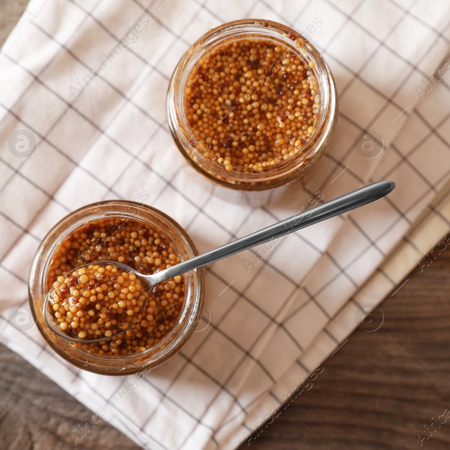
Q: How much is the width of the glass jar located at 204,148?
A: 6.9 centimeters
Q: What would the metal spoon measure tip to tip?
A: 14.2 centimeters
